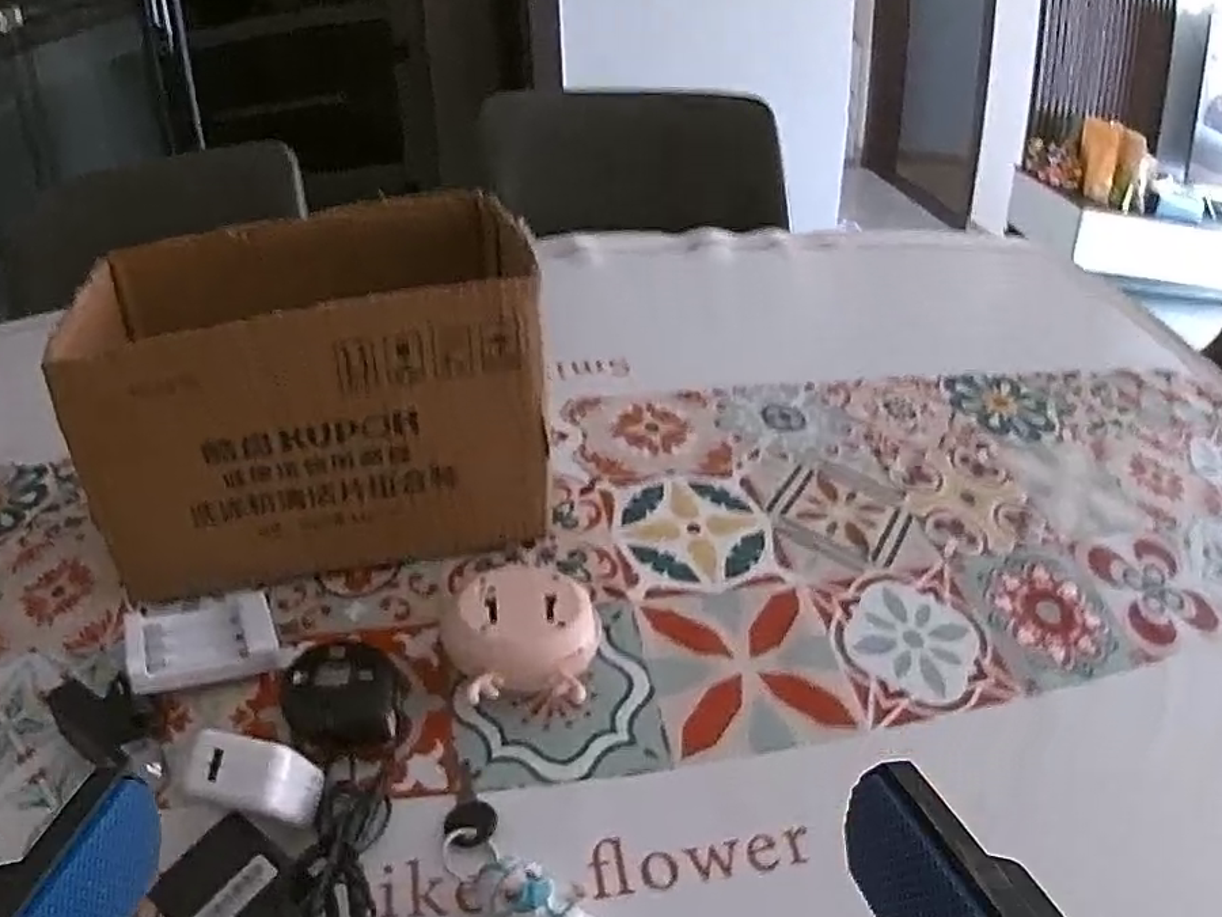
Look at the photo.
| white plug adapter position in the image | 251,773 |
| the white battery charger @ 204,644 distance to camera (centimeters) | 38.8 |
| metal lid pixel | Metal lid not found. |
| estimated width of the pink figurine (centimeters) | 7.0 |
